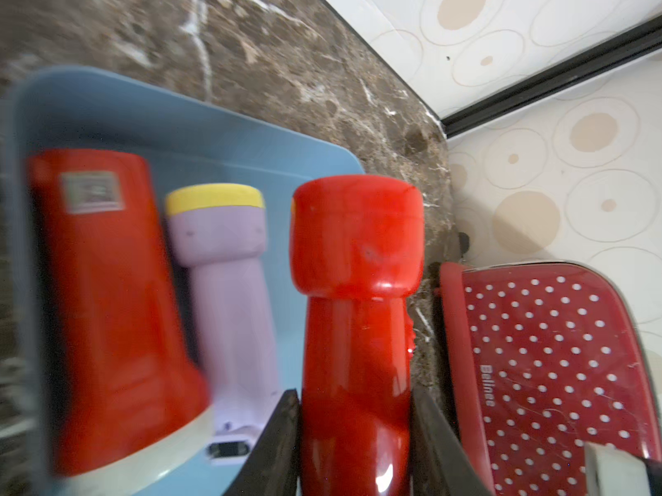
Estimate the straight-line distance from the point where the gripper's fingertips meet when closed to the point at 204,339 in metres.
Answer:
0.076

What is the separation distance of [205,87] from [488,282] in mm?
335

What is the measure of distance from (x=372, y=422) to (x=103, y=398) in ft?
0.293

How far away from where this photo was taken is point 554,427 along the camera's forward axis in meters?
0.271

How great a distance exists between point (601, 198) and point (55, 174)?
23.32 inches

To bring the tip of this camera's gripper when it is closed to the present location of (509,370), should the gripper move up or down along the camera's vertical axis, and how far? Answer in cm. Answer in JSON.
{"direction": "down", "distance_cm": 7.9}

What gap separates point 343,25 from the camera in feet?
1.024

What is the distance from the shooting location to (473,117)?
1.690 feet

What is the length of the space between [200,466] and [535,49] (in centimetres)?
60.3

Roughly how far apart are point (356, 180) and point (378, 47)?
0.401 metres

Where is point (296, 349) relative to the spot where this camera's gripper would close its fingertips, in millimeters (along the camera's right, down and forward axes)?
(-31, 17, 105)

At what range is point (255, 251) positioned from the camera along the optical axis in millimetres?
142

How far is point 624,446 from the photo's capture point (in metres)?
0.239

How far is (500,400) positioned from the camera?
11.88 inches

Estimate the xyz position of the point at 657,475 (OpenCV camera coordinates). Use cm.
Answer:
(16.4, 10.7, 12.7)

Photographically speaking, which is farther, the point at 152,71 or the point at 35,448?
the point at 152,71

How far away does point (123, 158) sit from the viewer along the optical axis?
120 millimetres

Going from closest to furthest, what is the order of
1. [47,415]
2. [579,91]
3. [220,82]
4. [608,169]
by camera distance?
1. [47,415]
2. [220,82]
3. [608,169]
4. [579,91]

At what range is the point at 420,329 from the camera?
33.1cm

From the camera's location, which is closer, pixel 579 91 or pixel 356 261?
pixel 356 261

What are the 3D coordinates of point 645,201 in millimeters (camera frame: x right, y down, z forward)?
(451, -62, 362)

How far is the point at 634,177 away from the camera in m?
0.371

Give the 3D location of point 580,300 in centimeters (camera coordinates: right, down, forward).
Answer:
(26.1, 5.1, 27.0)

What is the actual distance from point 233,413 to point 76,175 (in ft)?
0.355

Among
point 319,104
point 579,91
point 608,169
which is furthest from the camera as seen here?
point 579,91

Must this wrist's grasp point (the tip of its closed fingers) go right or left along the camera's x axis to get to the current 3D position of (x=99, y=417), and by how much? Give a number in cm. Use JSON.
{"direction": "left", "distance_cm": 8.2}

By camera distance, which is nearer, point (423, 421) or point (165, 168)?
point (423, 421)
